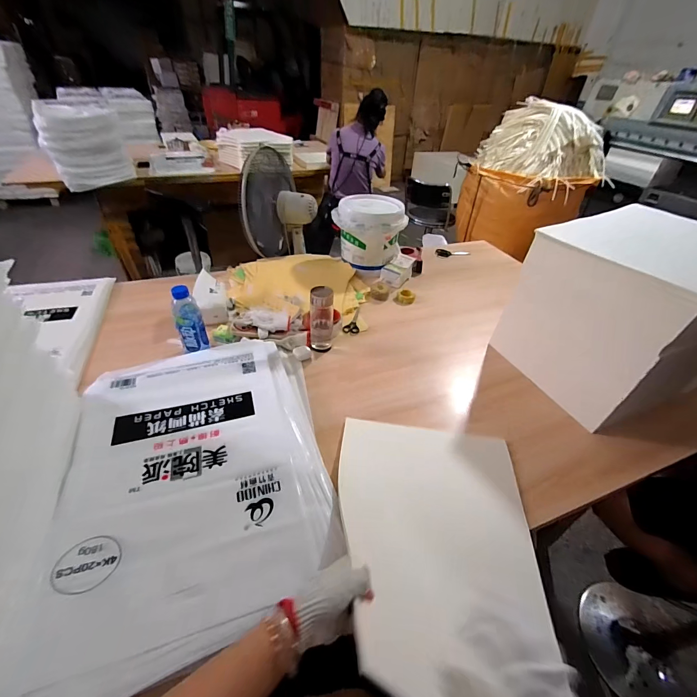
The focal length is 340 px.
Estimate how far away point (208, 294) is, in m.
1.028
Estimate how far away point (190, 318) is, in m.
0.875
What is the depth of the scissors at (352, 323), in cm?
114.6
